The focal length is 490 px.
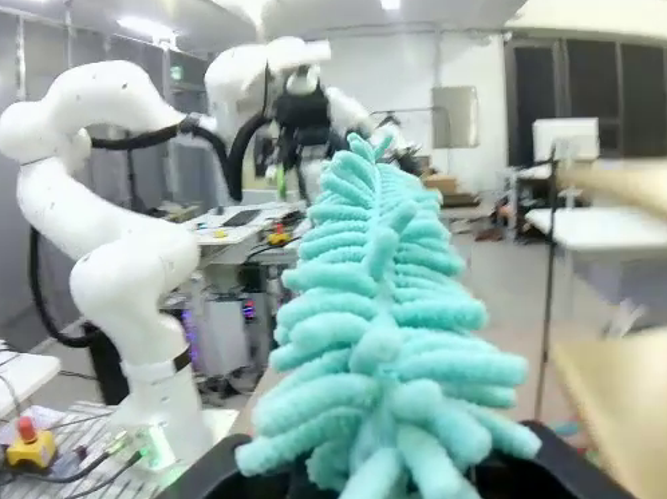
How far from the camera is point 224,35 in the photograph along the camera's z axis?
4888mm

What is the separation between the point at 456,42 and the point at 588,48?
1849mm

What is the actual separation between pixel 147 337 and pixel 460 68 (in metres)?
5.602

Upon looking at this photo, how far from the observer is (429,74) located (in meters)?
5.453

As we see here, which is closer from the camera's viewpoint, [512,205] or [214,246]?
[214,246]

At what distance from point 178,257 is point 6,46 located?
3.477 m

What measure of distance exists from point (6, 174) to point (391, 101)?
13.811 feet

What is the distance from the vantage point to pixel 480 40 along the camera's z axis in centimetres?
537.8

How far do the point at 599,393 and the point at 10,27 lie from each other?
413.0 centimetres

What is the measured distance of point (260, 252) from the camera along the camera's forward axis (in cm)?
224.8

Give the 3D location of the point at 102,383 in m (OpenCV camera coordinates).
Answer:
(-1.160, 0.664, 2.162)

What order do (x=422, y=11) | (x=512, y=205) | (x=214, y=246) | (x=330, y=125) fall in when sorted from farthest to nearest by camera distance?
(x=512, y=205) > (x=422, y=11) > (x=214, y=246) > (x=330, y=125)

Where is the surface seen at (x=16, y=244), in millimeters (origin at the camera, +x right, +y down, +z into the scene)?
(-2472, -37, 3197)

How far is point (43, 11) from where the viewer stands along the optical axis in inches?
123.07

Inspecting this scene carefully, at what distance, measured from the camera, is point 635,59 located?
5.197 metres

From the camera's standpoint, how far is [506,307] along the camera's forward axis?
3.023 metres

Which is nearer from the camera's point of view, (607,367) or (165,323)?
(607,367)

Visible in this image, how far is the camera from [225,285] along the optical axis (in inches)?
96.85

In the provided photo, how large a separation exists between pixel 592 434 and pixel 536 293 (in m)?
3.121

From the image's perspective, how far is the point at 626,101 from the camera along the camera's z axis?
5.426 meters

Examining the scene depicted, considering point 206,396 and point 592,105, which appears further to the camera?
point 592,105

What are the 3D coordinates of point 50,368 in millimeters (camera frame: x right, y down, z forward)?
(-622, 258, 907)

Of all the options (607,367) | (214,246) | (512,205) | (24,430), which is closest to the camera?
(607,367)
